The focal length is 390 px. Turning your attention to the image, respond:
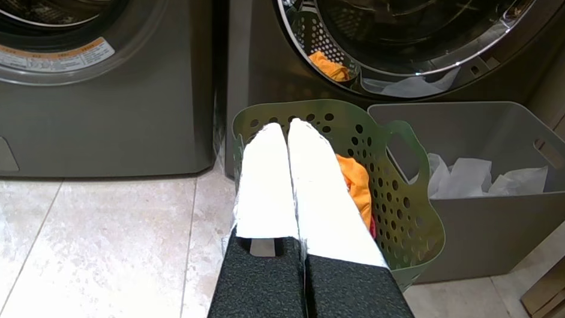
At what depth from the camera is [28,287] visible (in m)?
0.737

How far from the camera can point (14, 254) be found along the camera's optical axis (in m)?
0.784

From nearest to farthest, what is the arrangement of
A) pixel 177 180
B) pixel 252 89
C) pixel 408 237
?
pixel 408 237
pixel 252 89
pixel 177 180

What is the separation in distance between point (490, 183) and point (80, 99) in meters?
0.880

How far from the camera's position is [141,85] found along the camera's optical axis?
31.38 inches

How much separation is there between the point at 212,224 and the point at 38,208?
0.415 metres

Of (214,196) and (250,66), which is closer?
(250,66)

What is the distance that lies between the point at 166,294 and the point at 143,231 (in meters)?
0.169

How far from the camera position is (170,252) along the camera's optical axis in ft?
2.761

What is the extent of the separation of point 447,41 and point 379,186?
0.330m

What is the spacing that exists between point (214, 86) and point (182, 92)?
94 mm

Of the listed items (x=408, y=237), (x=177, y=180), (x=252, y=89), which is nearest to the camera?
(x=408, y=237)

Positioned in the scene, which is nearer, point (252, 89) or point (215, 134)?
point (252, 89)

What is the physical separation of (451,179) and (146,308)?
0.689 m

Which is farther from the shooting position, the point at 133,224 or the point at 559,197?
the point at 133,224

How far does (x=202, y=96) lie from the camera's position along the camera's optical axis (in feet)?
2.821

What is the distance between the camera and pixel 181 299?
765mm

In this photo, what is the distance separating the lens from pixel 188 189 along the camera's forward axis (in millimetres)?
982

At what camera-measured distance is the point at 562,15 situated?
76.0cm

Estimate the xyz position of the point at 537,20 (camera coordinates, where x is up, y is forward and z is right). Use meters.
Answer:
(0.259, 0.742, 0.473)

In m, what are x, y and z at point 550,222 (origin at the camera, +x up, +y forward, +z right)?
(-0.119, 0.764, 0.505)

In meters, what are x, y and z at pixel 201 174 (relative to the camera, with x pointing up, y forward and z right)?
(-0.041, 1.023, -0.215)

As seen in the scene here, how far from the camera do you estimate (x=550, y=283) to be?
79.2cm
